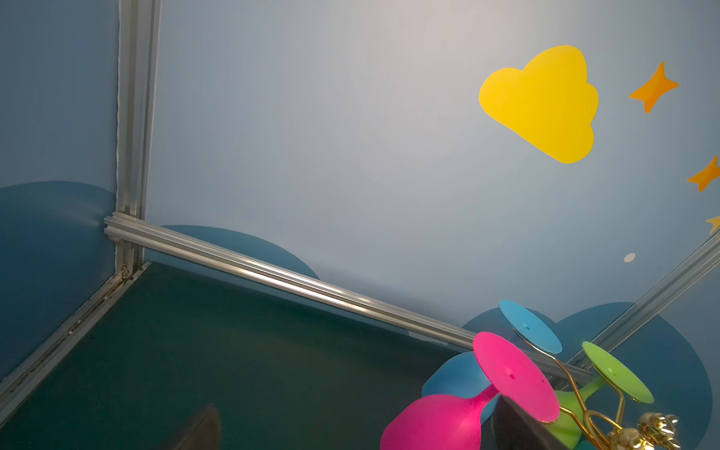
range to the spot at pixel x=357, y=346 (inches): 22
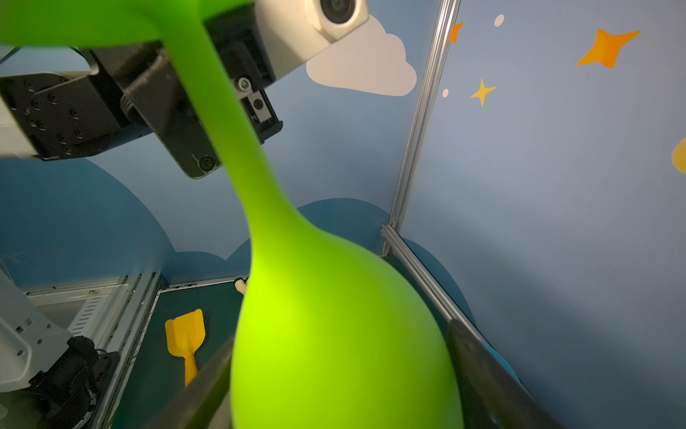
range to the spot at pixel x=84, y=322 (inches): 21
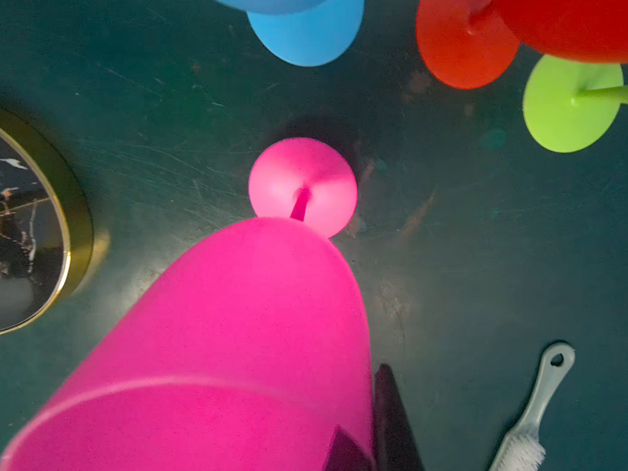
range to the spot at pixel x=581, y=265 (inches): 9
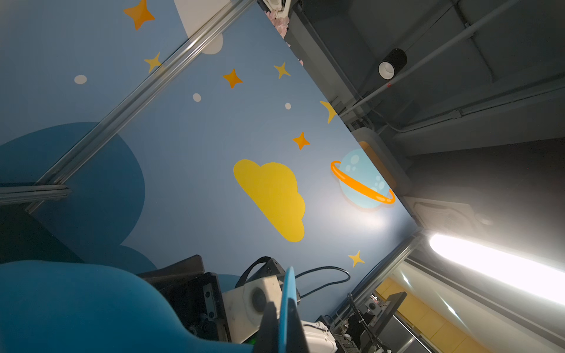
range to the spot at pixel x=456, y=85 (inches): 84
